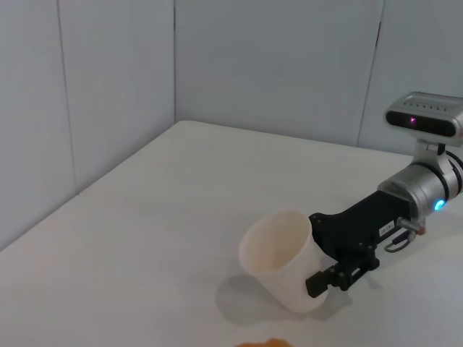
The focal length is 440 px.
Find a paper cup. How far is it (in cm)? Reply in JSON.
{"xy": [278, 256], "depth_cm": 44.5}
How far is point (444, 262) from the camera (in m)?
0.548
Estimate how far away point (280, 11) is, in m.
0.830
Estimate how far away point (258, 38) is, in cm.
86.0
